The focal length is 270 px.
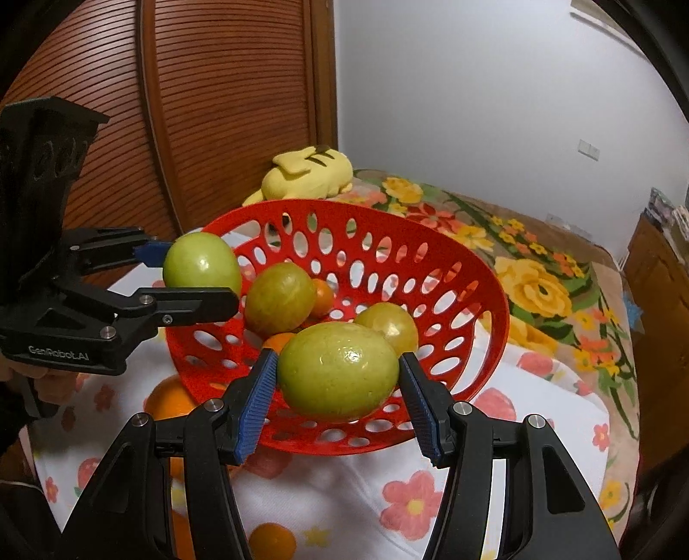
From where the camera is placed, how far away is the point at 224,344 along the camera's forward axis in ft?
0.64

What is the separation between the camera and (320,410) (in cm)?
10.0

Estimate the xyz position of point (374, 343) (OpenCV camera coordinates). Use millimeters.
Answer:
(16, 25, 110)

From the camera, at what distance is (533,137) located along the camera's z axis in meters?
1.16

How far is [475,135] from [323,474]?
195.5 cm

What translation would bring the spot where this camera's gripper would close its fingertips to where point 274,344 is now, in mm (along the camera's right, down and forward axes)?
(-51, 10, 76)

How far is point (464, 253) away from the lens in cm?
19.9

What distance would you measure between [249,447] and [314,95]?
1.24 metres

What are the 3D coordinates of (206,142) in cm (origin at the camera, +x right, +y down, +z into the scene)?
(-41.7, -45.5, 68.5)

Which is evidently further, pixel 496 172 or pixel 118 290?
pixel 496 172

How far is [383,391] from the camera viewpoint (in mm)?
104

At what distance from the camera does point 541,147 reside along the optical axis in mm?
1164

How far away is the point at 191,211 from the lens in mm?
750

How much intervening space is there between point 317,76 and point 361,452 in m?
1.25

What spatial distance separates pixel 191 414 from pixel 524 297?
0.82 m

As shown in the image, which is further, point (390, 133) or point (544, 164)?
point (390, 133)

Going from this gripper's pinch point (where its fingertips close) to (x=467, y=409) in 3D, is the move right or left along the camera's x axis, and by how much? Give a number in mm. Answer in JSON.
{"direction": "right", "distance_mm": 41}

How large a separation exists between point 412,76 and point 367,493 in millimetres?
2085

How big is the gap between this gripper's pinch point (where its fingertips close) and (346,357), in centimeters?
2.8

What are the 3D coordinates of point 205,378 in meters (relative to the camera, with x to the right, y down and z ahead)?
(-0.082, 0.058, 0.144)

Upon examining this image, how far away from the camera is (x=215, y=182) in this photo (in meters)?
0.78

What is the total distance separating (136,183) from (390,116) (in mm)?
1769

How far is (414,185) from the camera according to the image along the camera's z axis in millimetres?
1161

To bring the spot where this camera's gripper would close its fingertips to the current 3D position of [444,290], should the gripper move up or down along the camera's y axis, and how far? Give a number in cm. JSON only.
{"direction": "up", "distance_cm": 3.2}

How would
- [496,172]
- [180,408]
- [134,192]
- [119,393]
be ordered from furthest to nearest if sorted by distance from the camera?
[496,172]
[134,192]
[119,393]
[180,408]

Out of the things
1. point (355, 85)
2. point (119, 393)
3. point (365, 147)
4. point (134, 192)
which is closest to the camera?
point (119, 393)

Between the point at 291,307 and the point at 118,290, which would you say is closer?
the point at 291,307
